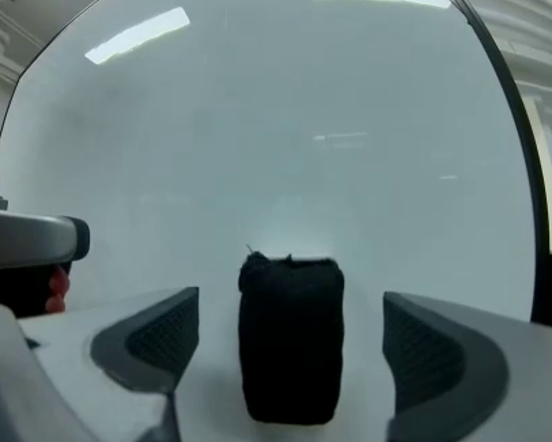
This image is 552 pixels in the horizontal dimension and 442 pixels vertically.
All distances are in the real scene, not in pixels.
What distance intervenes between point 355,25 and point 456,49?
0.10 m

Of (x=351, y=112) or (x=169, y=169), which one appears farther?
(x=169, y=169)

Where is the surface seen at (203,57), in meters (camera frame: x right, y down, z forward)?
(-0.076, -0.158, 0.162)

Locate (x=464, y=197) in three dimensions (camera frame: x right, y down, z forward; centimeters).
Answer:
(14.0, -1.3, 11.7)

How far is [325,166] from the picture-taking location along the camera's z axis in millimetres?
139

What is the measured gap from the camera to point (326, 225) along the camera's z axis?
13.9 centimetres

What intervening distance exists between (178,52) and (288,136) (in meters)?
0.17

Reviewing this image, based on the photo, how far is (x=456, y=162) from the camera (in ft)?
0.39

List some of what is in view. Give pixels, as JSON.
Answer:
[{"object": "eraser", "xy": [290, 332]}]

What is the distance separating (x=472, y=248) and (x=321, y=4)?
265mm

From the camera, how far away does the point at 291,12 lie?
14.5 centimetres

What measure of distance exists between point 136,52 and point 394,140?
311mm

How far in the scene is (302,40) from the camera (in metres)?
0.14

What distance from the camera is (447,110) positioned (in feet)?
0.39

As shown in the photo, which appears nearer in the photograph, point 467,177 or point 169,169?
point 467,177

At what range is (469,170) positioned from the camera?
116mm

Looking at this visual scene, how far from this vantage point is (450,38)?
111mm
